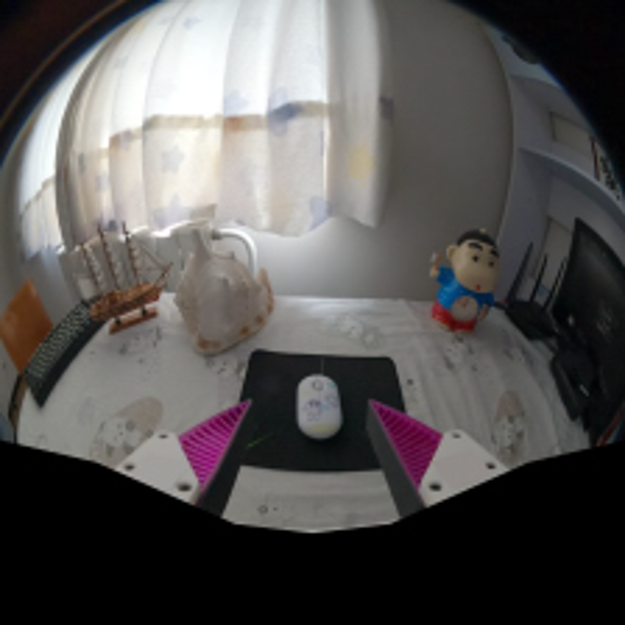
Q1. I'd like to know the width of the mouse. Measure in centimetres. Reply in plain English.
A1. Roughly 5.6 centimetres.

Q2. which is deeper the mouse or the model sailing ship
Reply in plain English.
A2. The model sailing ship is more distant.

